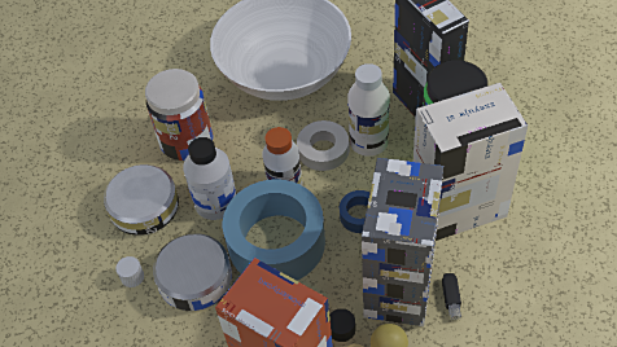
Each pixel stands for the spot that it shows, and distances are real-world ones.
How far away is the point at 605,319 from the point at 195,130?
1.701ft

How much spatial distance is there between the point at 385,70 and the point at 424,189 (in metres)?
0.360

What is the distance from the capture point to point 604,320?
91.8 cm

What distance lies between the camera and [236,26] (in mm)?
1161

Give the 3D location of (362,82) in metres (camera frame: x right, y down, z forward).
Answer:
(0.061, -0.104, 0.976)

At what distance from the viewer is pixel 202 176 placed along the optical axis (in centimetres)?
96.4

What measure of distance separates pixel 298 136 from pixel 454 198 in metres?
0.233

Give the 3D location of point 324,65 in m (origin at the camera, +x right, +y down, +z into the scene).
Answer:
(0.022, -0.145, 1.150)

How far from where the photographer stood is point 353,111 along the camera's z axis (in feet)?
3.328

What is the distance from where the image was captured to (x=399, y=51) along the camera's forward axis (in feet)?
3.442

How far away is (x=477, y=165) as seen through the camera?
2.927ft

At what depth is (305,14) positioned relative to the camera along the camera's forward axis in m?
1.174

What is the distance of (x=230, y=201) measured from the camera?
101.4 centimetres

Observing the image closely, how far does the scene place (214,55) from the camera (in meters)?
1.102

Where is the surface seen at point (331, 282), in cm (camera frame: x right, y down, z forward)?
(2.6, 12.4, 96.7)
